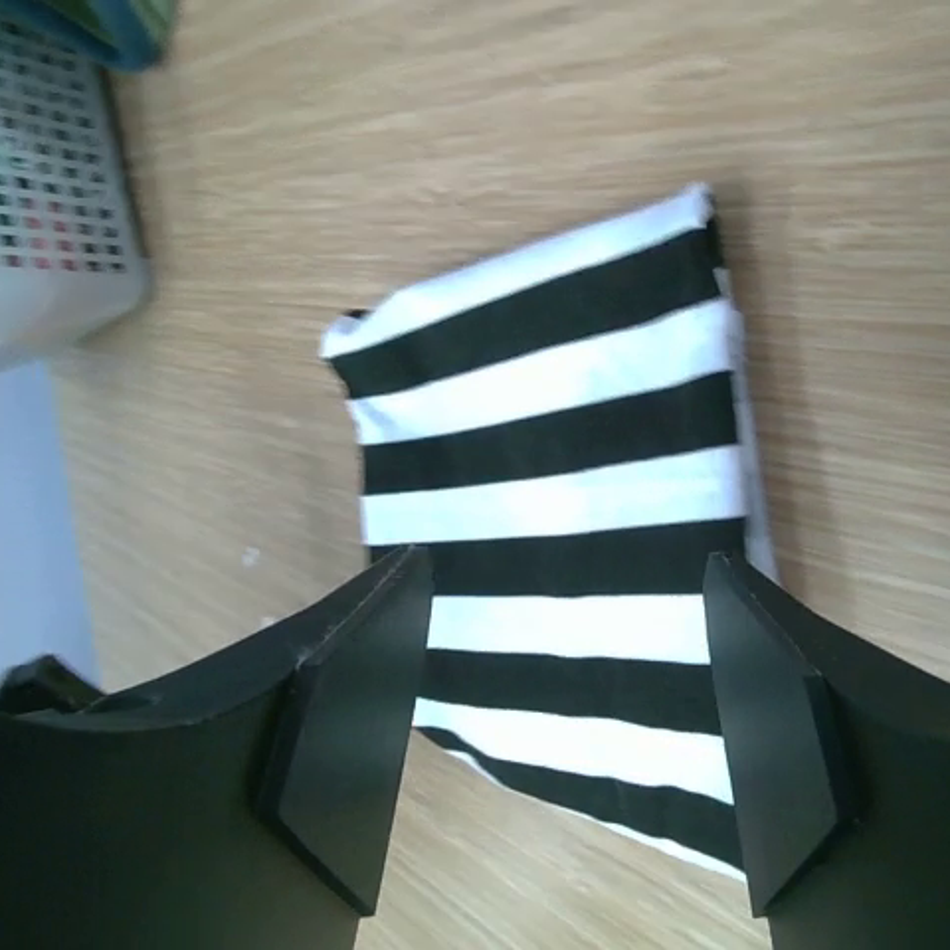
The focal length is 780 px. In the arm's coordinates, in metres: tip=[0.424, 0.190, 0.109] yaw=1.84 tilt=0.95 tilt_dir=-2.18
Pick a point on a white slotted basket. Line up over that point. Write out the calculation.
White slotted basket: pixel (44, 262)
Going straight down, the gripper lands at: (748, 505)
Gap right in the image ≈ -0.394 m
Gap up in the image ≈ 0.076 m
Image right, in the arm's axes = (cos(yaw), sin(yaw)) = (cos(1.84), sin(1.84)) = (-0.266, 0.964)
Image up, in the arm's axes = (-sin(yaw), cos(yaw)) = (-0.964, -0.266)
Move = gap right × image right + gap up × image up = -0.394 × (-0.266, 0.964) + 0.076 × (-0.964, -0.266) = (0.032, -0.400) m
New position = tip + move = (0.424, 0.190) + (0.032, -0.400) = (0.456, -0.210) m
Length of the move = √(0.032² + (-0.400)²) = 0.401 m
Already lined up (within 0.02 m)? 0.401 ≥ 0.02, so no
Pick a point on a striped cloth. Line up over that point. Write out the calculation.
Striped cloth: pixel (549, 406)
Going straight down, the gripper lands at: (748, 505)
Gap right in the image ≈ -0.069 m
Gap up in the image ≈ 0.021 m
Image right, in the arm's axes = (cos(yaw), sin(yaw)) = (cos(1.84), sin(1.84)) = (-0.266, 0.964)
Image up, in the arm's axes = (-sin(yaw), cos(yaw)) = (-0.964, -0.266)
Move = gap right × image right + gap up × image up = -0.069 × (-0.266, 0.964) + 0.021 × (-0.964, -0.266) = (-0.002, -0.072) m
New position = tip + move = (0.424, 0.190) + (-0.002, -0.072) = (0.422, 0.118) m
Length of the move = √((-0.002)² + (-0.072)²) = 0.072 m
Already lined up (within 0.02 m)? 0.072 ≥ 0.02, so no
